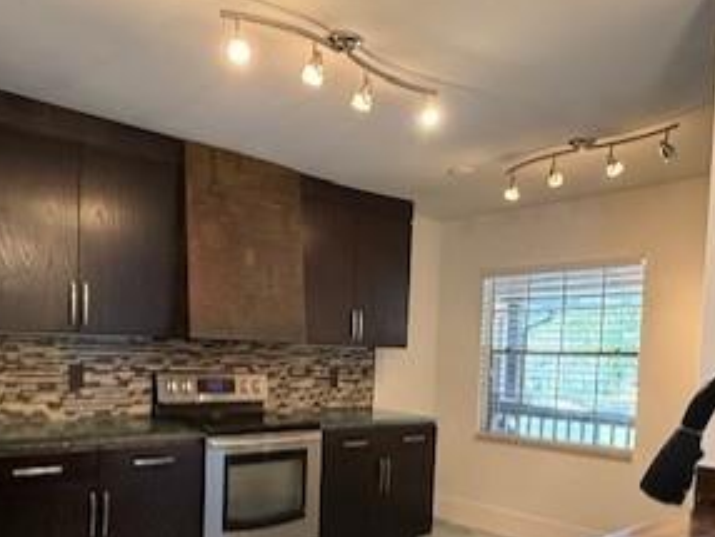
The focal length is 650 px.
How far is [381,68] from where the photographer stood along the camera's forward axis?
2.72m

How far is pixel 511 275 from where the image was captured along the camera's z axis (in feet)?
16.2

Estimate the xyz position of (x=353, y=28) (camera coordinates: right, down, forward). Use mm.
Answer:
(-25, -785, 2428)

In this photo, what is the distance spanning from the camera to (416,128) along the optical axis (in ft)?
11.0

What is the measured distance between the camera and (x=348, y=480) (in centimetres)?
377

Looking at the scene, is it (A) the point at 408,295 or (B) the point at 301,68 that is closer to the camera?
(B) the point at 301,68

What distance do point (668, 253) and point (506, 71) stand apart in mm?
1996

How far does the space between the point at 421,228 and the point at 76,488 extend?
134 inches

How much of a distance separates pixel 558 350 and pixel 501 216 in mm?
1098

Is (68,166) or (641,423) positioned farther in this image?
(641,423)

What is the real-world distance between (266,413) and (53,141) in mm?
1987

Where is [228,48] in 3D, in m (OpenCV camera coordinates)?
(-0.45, -0.72, 2.38)

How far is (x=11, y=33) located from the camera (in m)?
2.43

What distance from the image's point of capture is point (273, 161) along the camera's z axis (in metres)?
3.93

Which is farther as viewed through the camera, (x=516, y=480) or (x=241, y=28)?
(x=516, y=480)

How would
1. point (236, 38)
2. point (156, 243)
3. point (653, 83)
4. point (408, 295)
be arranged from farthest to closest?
point (408, 295), point (156, 243), point (653, 83), point (236, 38)

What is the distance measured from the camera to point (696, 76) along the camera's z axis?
9.01 ft

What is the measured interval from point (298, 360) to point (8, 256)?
206 centimetres

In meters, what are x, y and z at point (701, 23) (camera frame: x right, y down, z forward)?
(1.10, -0.75, 2.36)

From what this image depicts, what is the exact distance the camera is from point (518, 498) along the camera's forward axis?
4.55 meters

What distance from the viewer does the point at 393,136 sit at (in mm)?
3473

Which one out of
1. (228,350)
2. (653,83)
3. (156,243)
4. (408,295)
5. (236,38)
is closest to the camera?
(236,38)

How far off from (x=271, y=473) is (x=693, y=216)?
284cm
